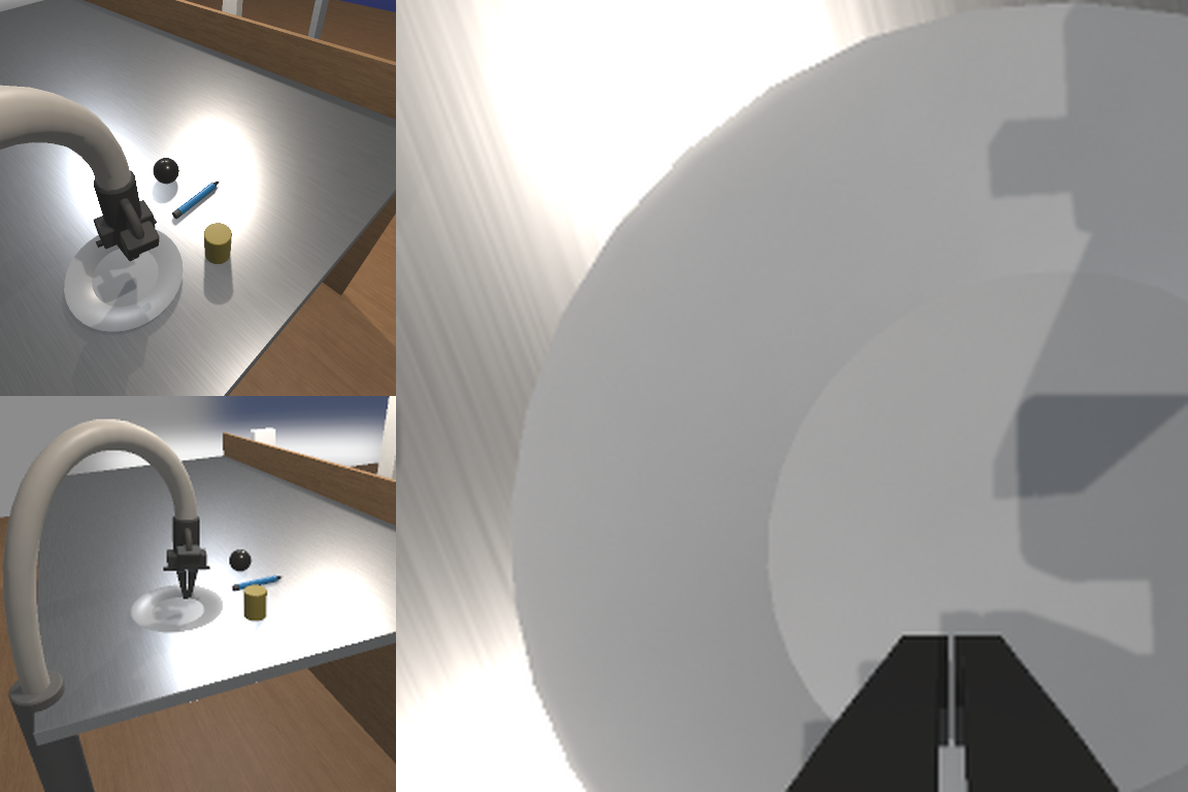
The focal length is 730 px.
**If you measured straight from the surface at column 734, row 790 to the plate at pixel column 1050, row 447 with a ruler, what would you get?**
roughly 3.9 inches

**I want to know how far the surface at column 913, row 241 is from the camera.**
roughly 5.4 inches

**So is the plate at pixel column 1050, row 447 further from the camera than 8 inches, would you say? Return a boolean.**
false

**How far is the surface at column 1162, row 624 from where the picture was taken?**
roughly 5.7 inches

